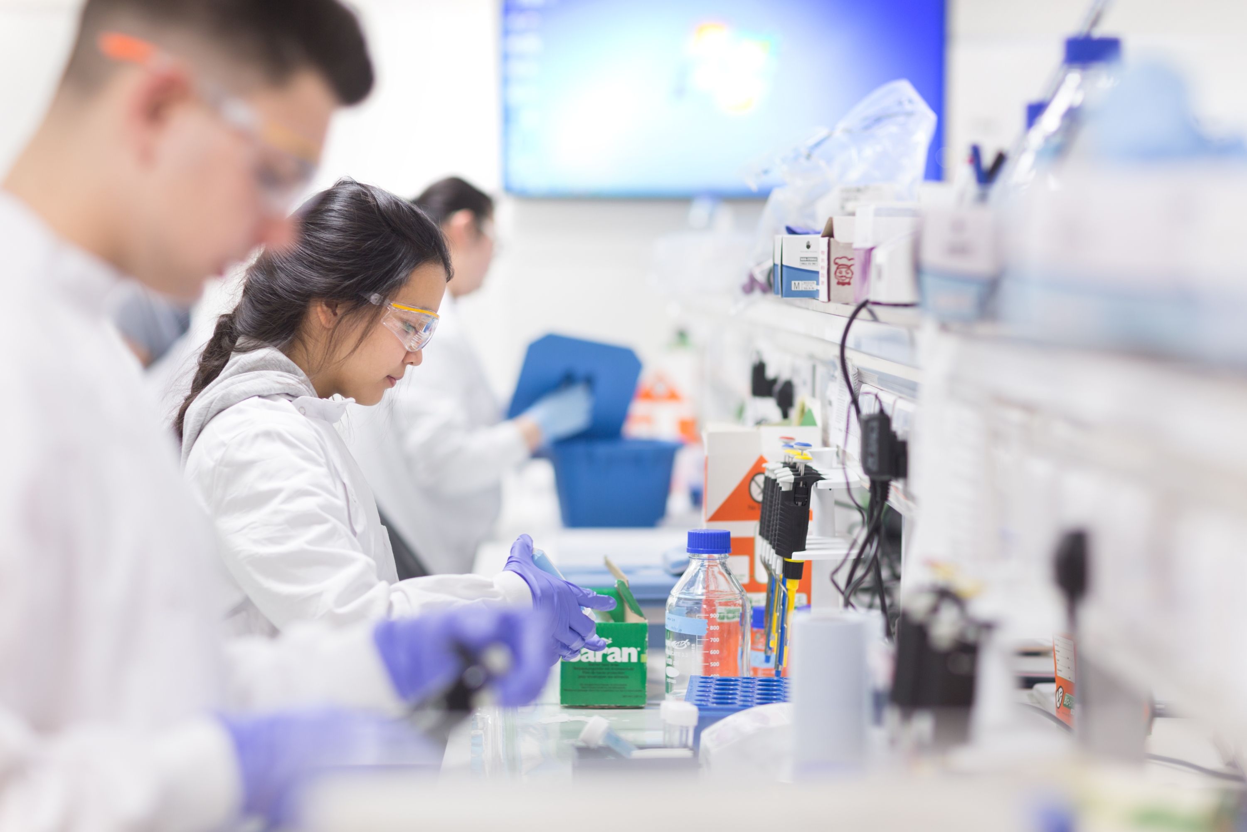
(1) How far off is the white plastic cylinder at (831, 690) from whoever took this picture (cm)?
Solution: About 119.1 centimetres.
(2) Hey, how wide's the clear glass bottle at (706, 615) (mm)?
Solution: About 84 millimetres.
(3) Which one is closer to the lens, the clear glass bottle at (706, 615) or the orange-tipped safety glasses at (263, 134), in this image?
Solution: The orange-tipped safety glasses.
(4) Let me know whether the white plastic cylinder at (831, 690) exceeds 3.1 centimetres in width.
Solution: Yes.
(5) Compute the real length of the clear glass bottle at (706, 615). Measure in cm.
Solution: About 17.6 centimetres.
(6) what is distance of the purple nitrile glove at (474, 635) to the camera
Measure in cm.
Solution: About 115.3 centimetres.
